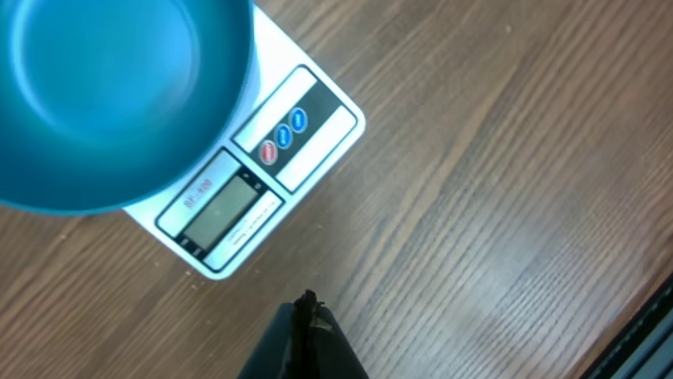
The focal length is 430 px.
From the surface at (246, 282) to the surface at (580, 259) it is 253 millimeters.
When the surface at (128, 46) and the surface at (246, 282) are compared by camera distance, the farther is the surface at (246, 282).
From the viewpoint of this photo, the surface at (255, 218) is 280 millimeters away.
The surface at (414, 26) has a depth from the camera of 297 millimeters.
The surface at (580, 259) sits 338 millimeters from the camera.
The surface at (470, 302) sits 328 millimeters from the camera.
